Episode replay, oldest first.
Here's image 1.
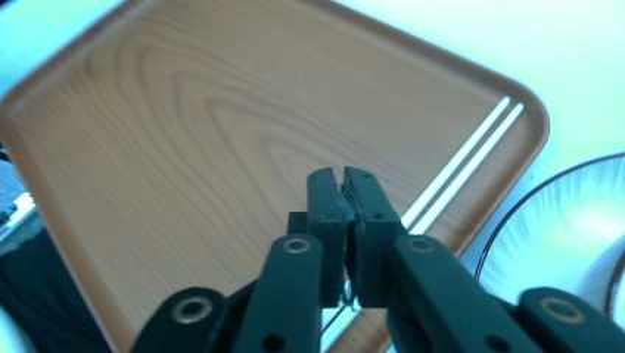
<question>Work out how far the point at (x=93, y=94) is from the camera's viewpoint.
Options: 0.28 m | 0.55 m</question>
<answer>0.28 m</answer>
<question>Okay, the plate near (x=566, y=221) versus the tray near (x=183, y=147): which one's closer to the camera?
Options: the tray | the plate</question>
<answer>the plate</answer>
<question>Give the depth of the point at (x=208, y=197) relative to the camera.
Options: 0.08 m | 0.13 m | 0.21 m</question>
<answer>0.21 m</answer>
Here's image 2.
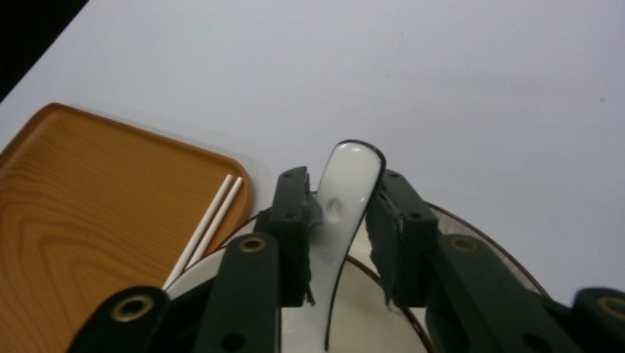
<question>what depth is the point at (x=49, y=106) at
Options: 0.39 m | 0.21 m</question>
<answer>0.39 m</answer>
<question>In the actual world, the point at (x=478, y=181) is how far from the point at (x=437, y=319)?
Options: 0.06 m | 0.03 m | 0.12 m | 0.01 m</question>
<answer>0.12 m</answer>
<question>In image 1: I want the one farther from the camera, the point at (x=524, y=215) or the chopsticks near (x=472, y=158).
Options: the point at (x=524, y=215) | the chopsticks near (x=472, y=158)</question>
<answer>the chopsticks near (x=472, y=158)</answer>
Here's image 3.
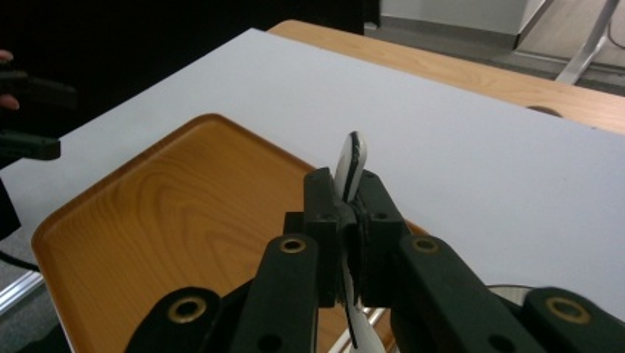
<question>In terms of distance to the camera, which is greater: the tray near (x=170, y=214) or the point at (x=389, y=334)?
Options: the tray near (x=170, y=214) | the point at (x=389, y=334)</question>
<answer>the tray near (x=170, y=214)</answer>
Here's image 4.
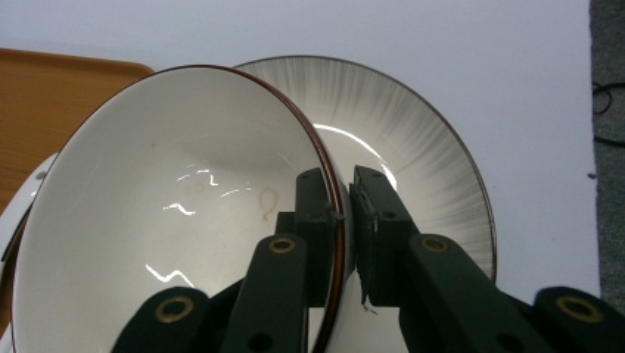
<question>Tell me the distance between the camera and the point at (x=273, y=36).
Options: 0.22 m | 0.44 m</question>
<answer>0.22 m</answer>
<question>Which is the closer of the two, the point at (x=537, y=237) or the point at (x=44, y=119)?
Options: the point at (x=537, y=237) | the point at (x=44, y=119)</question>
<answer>the point at (x=537, y=237)</answer>
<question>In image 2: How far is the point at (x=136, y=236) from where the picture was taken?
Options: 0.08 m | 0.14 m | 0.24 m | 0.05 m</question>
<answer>0.24 m</answer>
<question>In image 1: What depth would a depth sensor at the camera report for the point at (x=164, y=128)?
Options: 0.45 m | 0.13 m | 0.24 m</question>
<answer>0.24 m</answer>
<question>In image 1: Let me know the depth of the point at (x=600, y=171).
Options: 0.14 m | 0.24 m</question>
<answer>0.14 m</answer>
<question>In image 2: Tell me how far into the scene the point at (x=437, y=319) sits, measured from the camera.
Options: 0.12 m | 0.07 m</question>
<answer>0.07 m</answer>
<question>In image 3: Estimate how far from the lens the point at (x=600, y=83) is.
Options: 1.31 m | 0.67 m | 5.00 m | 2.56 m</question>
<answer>1.31 m</answer>
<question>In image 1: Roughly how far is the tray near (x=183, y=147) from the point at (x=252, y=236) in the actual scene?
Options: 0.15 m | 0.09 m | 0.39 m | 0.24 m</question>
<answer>0.09 m</answer>
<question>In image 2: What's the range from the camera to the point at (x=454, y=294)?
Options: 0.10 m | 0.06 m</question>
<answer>0.06 m</answer>
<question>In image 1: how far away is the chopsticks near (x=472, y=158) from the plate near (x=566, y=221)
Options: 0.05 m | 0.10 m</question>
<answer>0.05 m</answer>
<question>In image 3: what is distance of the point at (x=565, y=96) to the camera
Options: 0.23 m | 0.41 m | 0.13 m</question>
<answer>0.41 m</answer>
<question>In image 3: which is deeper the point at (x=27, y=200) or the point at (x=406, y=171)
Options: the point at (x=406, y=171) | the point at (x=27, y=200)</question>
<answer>the point at (x=27, y=200)</answer>
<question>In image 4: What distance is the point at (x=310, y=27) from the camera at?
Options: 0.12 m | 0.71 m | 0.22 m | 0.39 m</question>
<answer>0.22 m</answer>
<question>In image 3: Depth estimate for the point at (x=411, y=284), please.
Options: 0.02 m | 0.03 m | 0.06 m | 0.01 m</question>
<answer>0.06 m</answer>
